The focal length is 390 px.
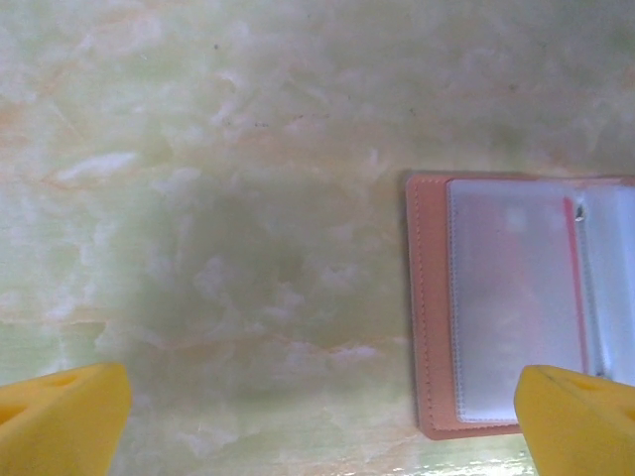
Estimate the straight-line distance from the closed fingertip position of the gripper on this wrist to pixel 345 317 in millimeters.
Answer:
61

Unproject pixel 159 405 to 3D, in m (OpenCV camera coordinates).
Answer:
(-0.058, 0.061, 0.141)

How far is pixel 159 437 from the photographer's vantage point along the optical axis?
5.50 inches

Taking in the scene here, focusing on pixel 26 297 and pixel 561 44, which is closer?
pixel 26 297

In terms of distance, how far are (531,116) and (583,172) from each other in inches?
1.41

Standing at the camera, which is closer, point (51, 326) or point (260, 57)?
point (51, 326)

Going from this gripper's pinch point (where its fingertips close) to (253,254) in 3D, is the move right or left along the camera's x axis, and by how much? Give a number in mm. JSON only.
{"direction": "left", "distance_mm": 26}

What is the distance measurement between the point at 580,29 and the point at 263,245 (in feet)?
0.63

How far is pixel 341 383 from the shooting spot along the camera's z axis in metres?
0.15

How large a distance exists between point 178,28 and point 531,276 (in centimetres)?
18.5

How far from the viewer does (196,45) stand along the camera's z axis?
0.17 meters

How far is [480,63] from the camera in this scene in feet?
0.60

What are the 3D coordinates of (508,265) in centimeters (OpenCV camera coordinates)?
(8.1, 1.2, 16.5)

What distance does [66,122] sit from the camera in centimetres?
15.4

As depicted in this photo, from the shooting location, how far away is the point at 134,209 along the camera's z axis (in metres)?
0.15

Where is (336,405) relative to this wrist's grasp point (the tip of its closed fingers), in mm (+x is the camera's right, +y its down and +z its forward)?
(6, 35, 54)

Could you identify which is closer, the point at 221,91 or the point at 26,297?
the point at 26,297

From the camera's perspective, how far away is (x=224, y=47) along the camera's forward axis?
0.551ft

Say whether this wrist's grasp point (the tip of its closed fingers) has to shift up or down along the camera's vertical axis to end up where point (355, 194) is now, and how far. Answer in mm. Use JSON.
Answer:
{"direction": "up", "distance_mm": 48}

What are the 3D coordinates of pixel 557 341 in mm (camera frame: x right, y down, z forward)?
(100, 43, 161)

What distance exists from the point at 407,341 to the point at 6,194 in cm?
16.5

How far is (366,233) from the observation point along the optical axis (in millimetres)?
162

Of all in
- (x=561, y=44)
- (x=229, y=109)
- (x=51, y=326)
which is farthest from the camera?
(x=561, y=44)

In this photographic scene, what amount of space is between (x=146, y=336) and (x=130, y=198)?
5.4 cm

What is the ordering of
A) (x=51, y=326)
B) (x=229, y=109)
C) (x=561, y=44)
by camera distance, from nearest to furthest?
1. (x=51, y=326)
2. (x=229, y=109)
3. (x=561, y=44)

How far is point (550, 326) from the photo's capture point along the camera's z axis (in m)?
0.16

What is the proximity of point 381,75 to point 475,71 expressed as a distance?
0.152 ft
